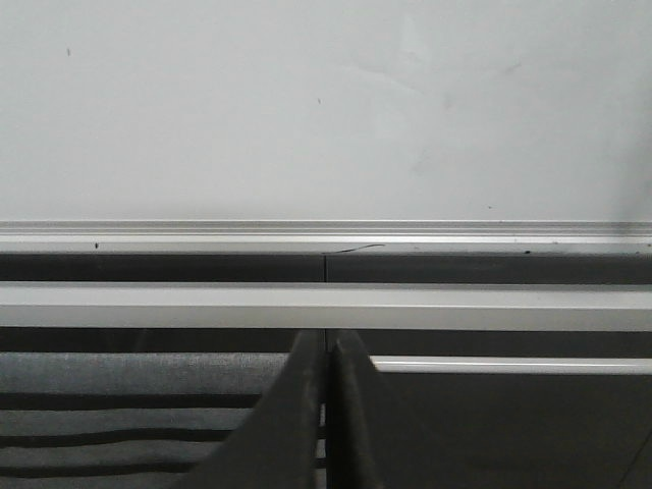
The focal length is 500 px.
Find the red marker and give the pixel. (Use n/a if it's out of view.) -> n/a
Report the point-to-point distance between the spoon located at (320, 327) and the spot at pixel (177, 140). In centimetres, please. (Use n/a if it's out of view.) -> n/a
Locate a whiteboard and estimate the distance from the camera (centimetres). (Use n/a if it's out of view.) -> (306, 111), 21.1 centimeters
